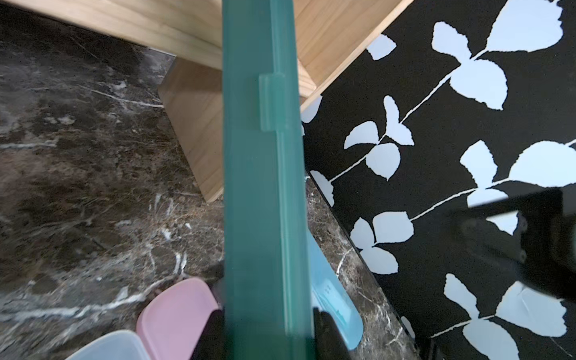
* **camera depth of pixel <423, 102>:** 59.1 cm
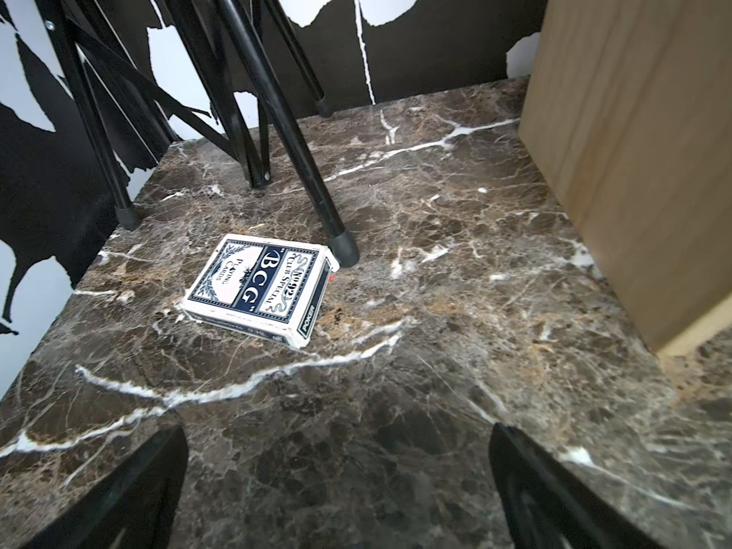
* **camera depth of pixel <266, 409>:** 16.9 cm
